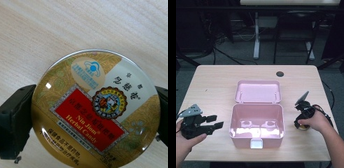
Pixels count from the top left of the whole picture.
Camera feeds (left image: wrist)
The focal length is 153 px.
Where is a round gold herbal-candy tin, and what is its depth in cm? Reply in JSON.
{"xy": [96, 108], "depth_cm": 7.1}
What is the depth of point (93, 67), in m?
0.07
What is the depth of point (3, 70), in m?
0.12
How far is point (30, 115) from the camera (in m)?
0.08
